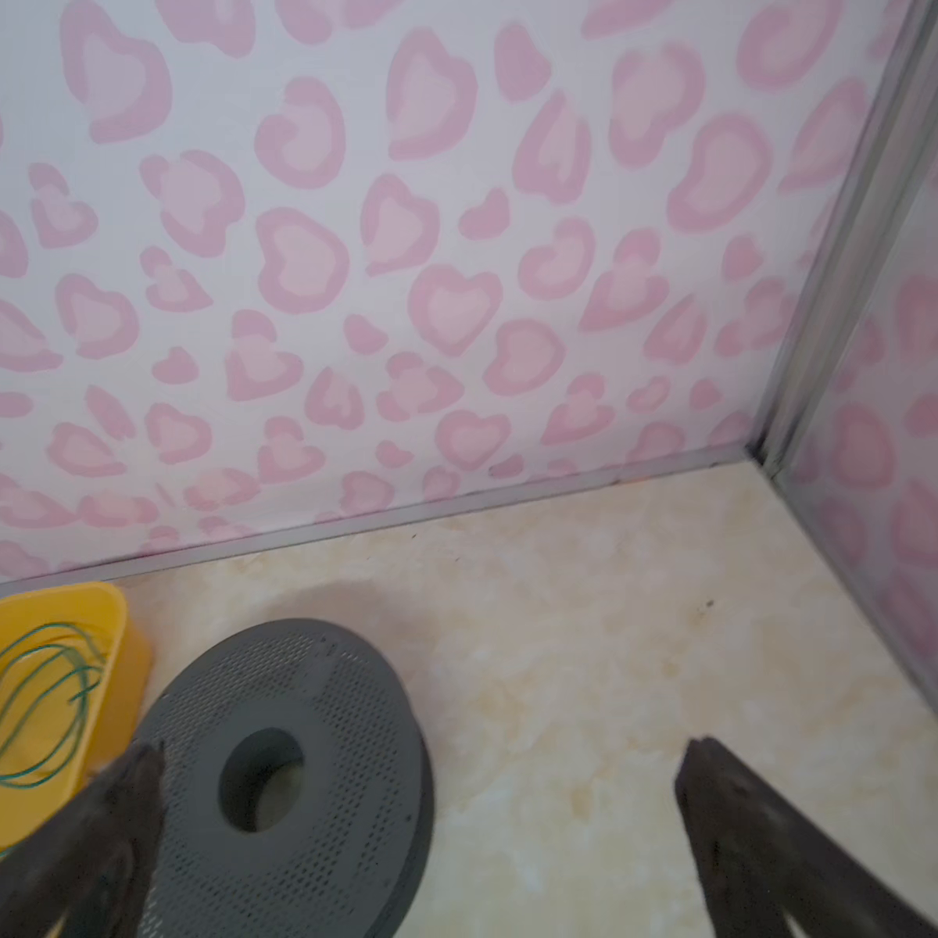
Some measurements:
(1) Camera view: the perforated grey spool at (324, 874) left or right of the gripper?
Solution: left
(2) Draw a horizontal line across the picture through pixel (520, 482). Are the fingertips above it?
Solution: no
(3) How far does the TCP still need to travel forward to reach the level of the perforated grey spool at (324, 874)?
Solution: approximately 10.2 centimetres
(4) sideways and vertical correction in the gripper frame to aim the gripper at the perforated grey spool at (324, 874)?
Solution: left: 5.1 centimetres, then down: 22.5 centimetres
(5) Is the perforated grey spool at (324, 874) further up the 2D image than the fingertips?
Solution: no
